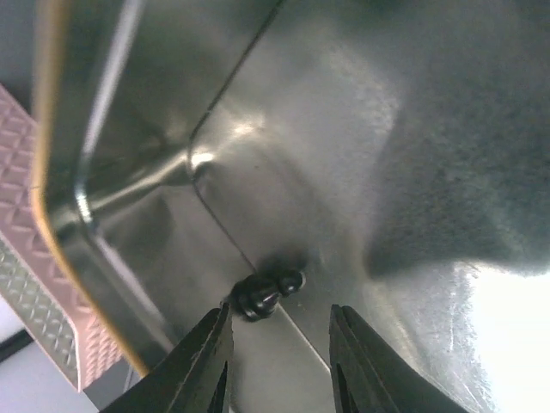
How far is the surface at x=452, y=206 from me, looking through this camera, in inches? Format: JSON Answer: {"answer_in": 3.1}
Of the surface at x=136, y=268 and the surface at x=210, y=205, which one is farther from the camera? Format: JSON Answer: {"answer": "surface at x=210, y=205"}
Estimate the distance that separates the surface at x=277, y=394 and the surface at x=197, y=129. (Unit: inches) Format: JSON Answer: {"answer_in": 3.7}
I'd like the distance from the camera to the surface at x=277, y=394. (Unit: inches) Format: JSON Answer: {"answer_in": 4.5}
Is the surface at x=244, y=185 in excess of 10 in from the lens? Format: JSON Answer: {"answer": false}
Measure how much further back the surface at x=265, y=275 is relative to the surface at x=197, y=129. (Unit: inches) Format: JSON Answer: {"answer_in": 0.9}
